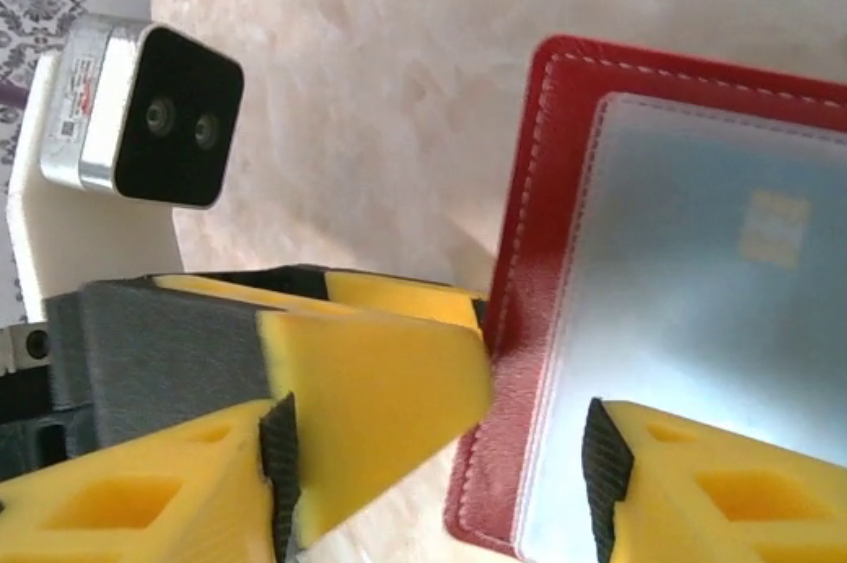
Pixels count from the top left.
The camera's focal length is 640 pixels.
Q1. Once the photo is flipped left to right, which side of the frame holds the wallet at [728, 248], right or left?
A1. left

Q2. Pulling the stitched red cover at [577, 70] toward the side edge of the photo it's closest to: right or left?
A2. right

